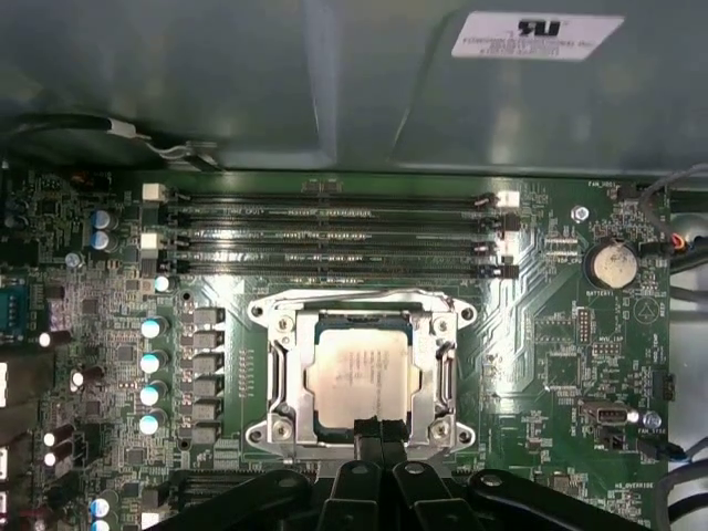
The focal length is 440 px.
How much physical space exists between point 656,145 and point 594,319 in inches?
3.20

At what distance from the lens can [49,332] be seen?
0.18 m

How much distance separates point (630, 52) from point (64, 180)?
0.22 m

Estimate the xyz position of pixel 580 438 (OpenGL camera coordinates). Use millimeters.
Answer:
(105, -78, -202)

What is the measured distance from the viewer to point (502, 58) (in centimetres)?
9.9

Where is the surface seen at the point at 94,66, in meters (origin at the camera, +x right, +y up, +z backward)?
(-0.067, 0.053, -0.112)

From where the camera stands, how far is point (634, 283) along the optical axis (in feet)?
0.67

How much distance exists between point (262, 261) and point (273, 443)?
0.08 meters

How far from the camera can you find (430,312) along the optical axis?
0.20 meters

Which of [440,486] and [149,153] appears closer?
[440,486]

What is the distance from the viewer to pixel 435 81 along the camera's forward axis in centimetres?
11.2

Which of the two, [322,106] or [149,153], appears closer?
[322,106]

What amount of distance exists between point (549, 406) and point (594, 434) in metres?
0.03

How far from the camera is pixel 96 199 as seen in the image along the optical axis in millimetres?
197

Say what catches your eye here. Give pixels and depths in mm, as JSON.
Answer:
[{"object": "round silver coin battery", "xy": [608, 262], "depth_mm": 197}, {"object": "green circuit board", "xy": [530, 332], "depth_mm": 201}]

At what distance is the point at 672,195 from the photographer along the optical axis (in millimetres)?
218

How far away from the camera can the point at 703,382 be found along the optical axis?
0.22 metres

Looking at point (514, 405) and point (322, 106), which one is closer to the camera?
point (322, 106)
